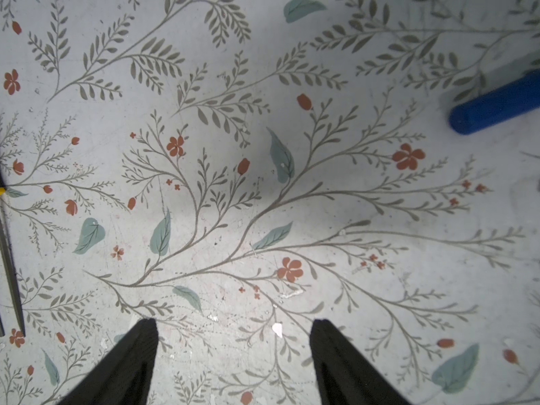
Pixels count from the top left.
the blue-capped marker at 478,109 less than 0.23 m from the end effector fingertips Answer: Yep
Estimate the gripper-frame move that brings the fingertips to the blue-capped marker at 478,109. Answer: Right: 0.118 m, up: 0.075 m, forward: 0.057 m
